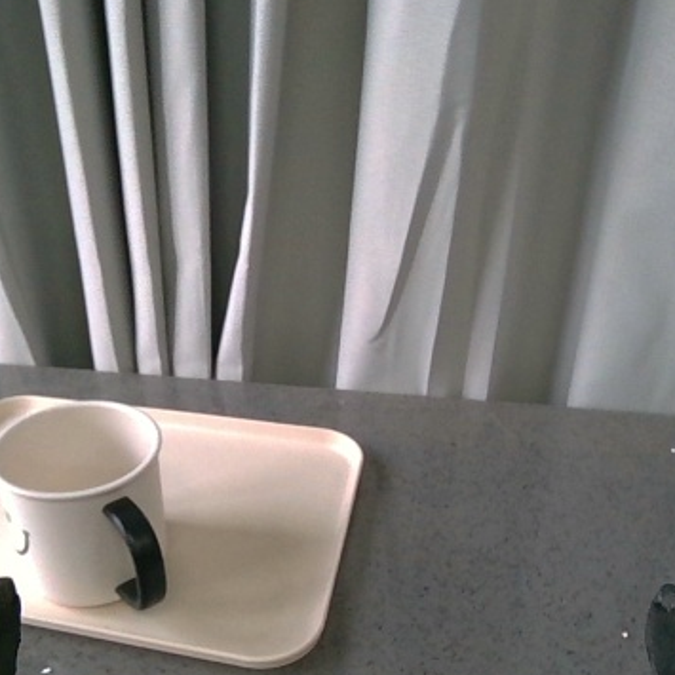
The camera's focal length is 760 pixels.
how wide would u say the mug is
In metres, please. Answer in JSON.
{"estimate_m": 0.083}
I'd like the distance from the camera to the mug. In metres, please. Answer in JSON.
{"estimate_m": 0.459}
Could you tell me how long the mug is in the real world in metres? Answer in JSON.
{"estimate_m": 0.118}
